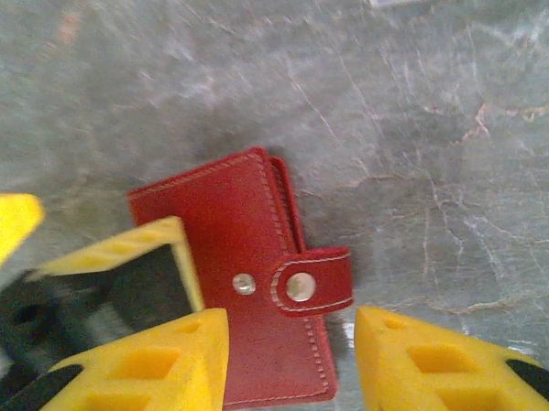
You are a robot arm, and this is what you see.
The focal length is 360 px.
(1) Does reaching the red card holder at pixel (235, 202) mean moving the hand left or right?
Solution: left
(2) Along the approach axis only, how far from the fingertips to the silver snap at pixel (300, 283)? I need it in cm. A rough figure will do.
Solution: about 3 cm
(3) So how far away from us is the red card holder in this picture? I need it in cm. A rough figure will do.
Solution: about 14 cm
